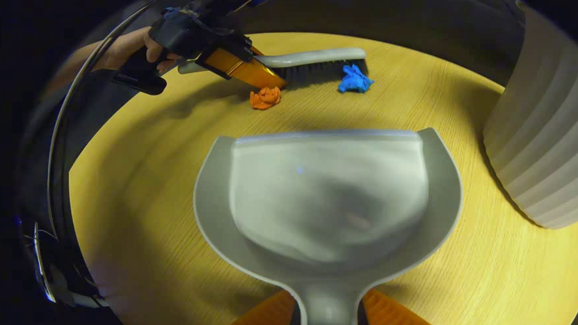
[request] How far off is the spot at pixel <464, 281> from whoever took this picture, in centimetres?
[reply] 9.5
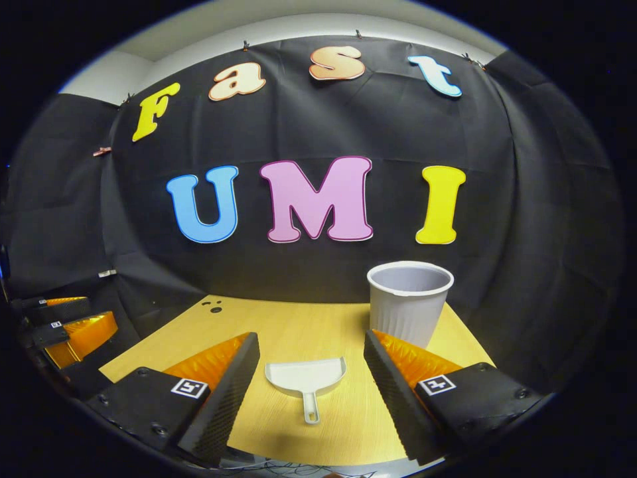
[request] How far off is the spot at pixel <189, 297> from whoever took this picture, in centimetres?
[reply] 89.5
